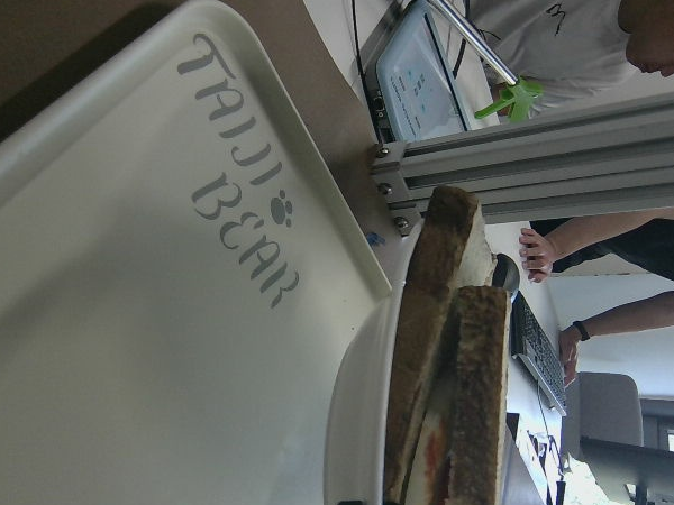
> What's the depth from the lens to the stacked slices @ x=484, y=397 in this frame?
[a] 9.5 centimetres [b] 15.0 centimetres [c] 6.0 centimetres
b
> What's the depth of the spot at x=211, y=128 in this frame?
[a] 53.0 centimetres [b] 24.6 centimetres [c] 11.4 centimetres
b
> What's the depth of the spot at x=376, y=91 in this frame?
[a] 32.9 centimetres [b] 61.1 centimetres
b
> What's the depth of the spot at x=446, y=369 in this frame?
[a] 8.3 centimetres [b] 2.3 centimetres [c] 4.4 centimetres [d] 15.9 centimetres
d
